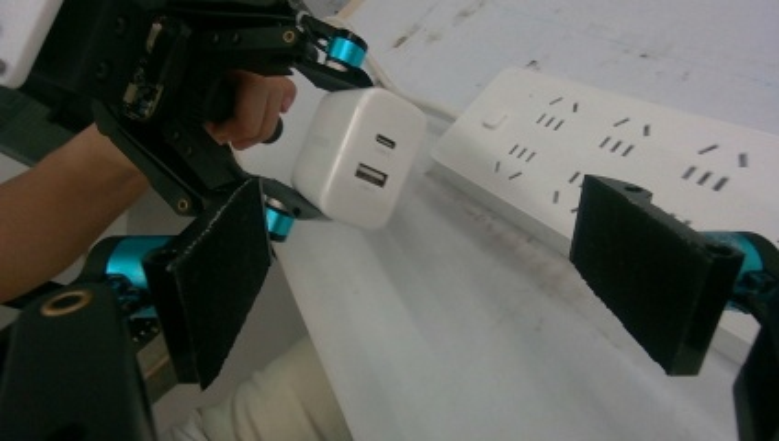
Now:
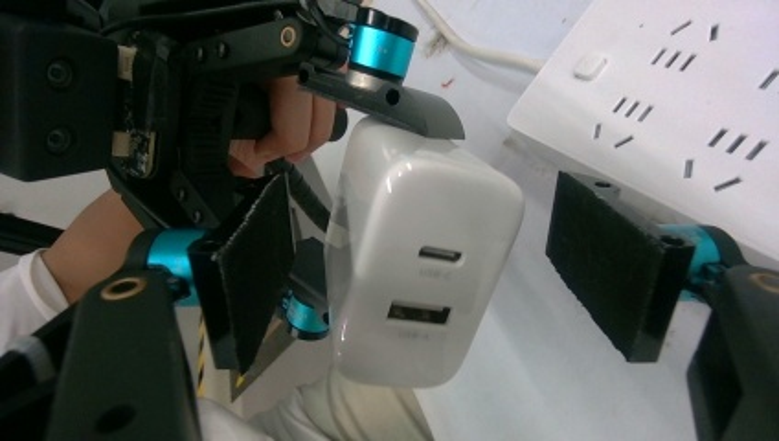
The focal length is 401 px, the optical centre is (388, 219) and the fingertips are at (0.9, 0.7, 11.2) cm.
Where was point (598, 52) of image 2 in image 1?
[500, 110]
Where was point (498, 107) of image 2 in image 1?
[423, 145]
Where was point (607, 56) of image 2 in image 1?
[507, 113]
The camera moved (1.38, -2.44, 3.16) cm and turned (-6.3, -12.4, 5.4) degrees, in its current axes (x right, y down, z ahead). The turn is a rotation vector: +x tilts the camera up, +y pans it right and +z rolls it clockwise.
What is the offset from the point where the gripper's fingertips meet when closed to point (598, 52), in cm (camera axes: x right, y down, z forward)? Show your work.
In image 1: (500, 110)
Lens distortion: small
Without the rotation = (500, 110) rotated by (6.3, 12.4, -5.4) degrees = (593, 32)
Parallax in y = 32 - 52 = -20 px
Pixels from centre = 32 - 219 = -187 px
Depth = (focal length × move down - pixels from centre × move ahead) / parallax = (401 × (-2.44) - (-187) × 3.16) / (-20) = (-978.44 - (-590.92)) / (-20) = -387.52 / (-20) = 19.4 cm
Right of the camera = (x - centre x) × depth / focal length = (598 - 388) × 19.4 / 401 = 10.2 cm
Down from the camera = (y - centre y) × depth / focal length = (52 - 219) × 19.4 / 401 = -8.1 cm
From the fingertips = (right, down, depth) - fingertips = (10.2, -8.1, 19.4) - (0.9, 0.7, 11.2) = (9.3, -8.8, 8.2) cm
Would closing now pinch that exact spot? no
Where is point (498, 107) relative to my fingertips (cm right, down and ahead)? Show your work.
In image 1: (423, 145)
Lens distortion: small
Without the rotation = (423, 145) rotated by (6.3, 12.4, -5.4) degrees = (506, 86)
Parallax in y = 86 - 107 = -21 px
Pixels from centre = 86 - 219 = -133 px
Depth = (focal length × move down - pixels from centre × move ahead) / parallax = (401 × (-2.44) - (-133) × 3.16) / (-21) = (-978.44 - (-420.28)) / (-21) = -558.16 / (-21) = 26.6 cm
Right of the camera = (x - centre x) × depth / focal length = (498 - 388) × 26.6 / 401 = 7.3 cm
Down from the camera = (y - centre y) × depth / focal length = (107 - 219) × 26.6 / 401 = -7.4 cm
From the fingertips = (right, down, depth) - fingertips = (7.3, -7.4, 26.6) - (0.9, 0.7, 11.2) = (6.4, -8.1, 15.4) cm
Would closing now pinch that exact spot? no
